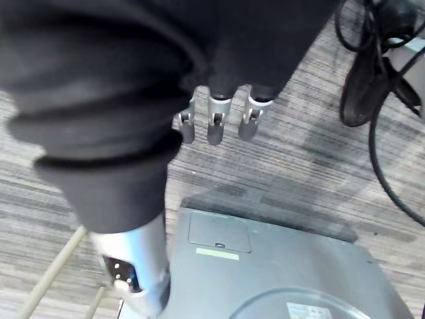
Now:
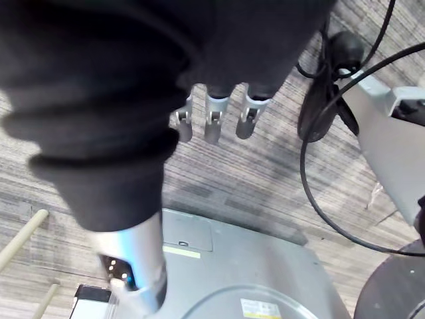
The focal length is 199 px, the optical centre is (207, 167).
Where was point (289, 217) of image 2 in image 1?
[335, 212]
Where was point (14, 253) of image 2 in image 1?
[65, 260]
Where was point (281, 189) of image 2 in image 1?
[323, 182]
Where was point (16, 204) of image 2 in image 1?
[66, 214]
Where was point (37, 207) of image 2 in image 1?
hidden
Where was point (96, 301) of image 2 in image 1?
hidden
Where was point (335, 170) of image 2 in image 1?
[387, 155]
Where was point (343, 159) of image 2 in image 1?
[396, 142]
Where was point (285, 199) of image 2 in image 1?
[329, 193]
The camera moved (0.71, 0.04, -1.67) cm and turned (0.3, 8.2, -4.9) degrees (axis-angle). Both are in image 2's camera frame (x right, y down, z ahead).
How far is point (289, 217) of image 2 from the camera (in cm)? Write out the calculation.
In image 1: (335, 212)
Lens distortion: small
Corrected for the turn = (335, 212) rotated by (-0.3, -8.2, 4.9) degrees = (294, 219)
Shift in x = 294 - 289 = 5 px, too small to triangulate
Estimated depth: about 60.5 cm
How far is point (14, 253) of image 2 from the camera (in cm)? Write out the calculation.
In image 1: (65, 260)
Lens distortion: small
Corrected for the turn = (65, 260) rotated by (-0.3, -8.2, 4.9) degrees = (7, 258)
Shift in x = 7 - 14 = -7 px, too small to triangulate
Estimated depth: about 47.3 cm
